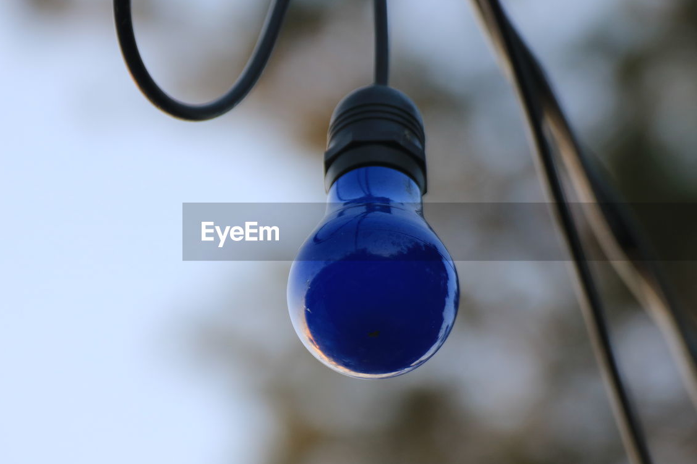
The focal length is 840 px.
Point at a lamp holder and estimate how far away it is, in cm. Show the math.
Location: (375, 134)
Opposite edges: (329, 134), (424, 134)
Apparent span = 424 - 329 = 95 px
Physical span ≈ 3.7 cm
Distance from the camera = focal length · physical span / apparent span = 840 · 3.7 / 95 = 32.7 cm
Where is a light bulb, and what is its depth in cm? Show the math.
Location: (373, 254)
Opposite edges: (373, 86), (373, 378)
Apparent span = 378 - 86 = 292 px
Physical span ≈ 9.8 cm
Distance from the camera = focal length · physical span / apparent span = 840 · 9.8 / 292 = 28.2 cm
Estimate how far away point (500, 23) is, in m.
0.335
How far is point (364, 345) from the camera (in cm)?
27.8
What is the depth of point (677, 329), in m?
0.331
